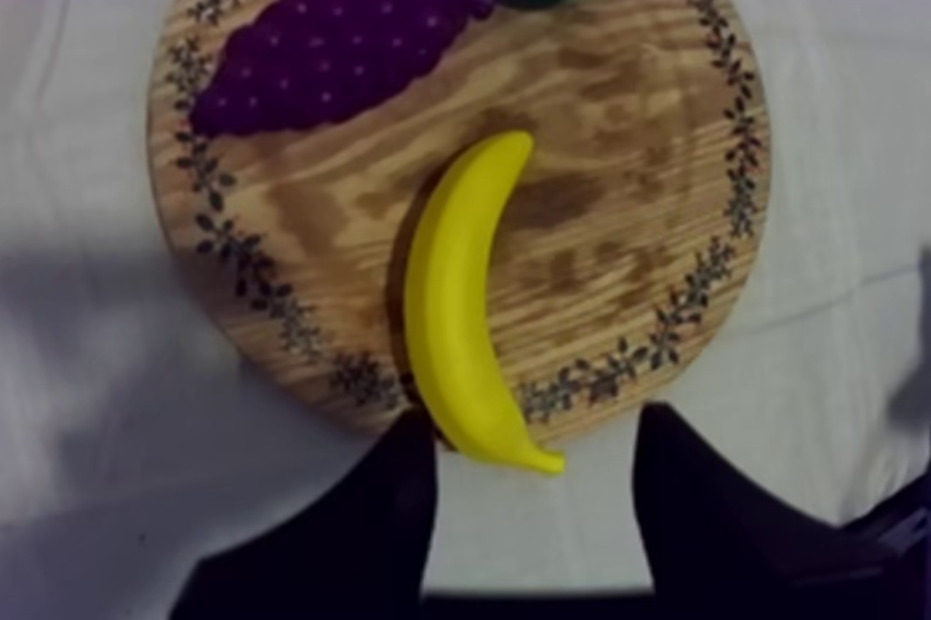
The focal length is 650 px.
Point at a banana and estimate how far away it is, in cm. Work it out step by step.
Position in the image: (459, 308)
Opposite edges: (461, 154), (490, 462)
Size in the image = sqrt((490 - 461)^2 + (462 - 154)^2) = 309 px
Real size: about 13.5 cm
Depth = focal length * real size / size in the image = 650 * 13.5 / 309 = 28.4 cm
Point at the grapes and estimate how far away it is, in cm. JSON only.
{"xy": [325, 57], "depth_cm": 23.3}
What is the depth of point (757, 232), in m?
0.357
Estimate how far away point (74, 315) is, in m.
0.241
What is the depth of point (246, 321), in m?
0.261
